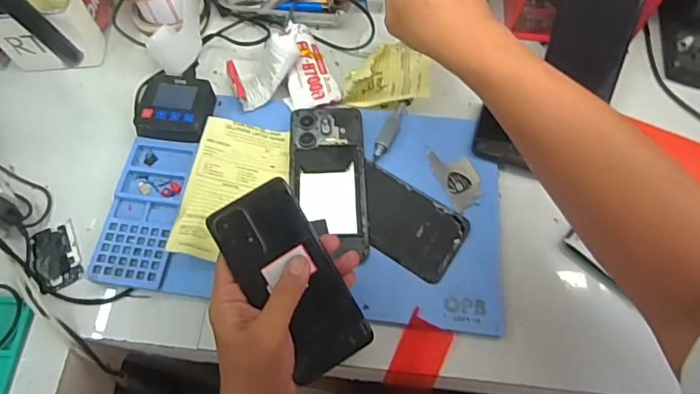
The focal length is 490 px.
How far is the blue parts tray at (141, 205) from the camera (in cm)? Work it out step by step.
Edge pixels: (157, 140), (123, 288)
Actual size parallel to the image plane ≈ 15.2 cm
Apparent size = sqrt((157 - 123)^2 + (288 - 140)^2) = 152 px
Depth = focal length * actual size / apparent size = 490 * 15.2 / 152 = 49.0 cm
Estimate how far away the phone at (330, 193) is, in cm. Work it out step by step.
Edge pixels: (334, 105), (341, 250)
Actual size parallel to the image plane ≈ 14.8 cm
Apparent size = sqrt((341 - 334)^2 + (250 - 105)^2) = 145 px
Depth = focal length * actual size / apparent size = 490 * 14.8 / 145 = 50.0 cm
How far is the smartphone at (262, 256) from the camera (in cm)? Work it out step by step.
Edge pixels: (242, 196), (342, 362)
Actual size parallel to the image plane ≈ 16.0 cm
Apparent size = sqrt((342 - 242)^2 + (362 - 196)^2) = 194 px
Depth = focal length * actual size / apparent size = 490 * 16.0 / 194 = 40.4 cm
